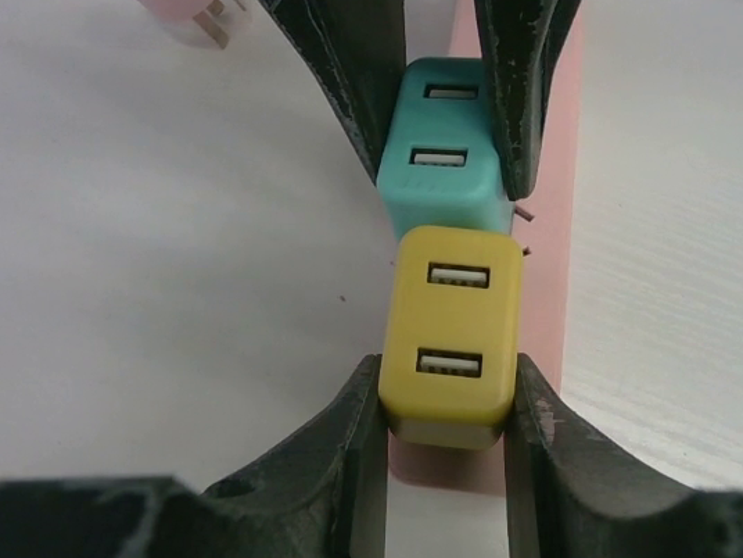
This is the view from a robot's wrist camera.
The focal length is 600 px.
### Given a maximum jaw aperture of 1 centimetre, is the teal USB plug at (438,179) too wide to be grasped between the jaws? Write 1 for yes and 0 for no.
1

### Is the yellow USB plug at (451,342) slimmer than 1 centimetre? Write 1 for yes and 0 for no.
0

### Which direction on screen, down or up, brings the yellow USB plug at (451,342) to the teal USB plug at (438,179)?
Up.

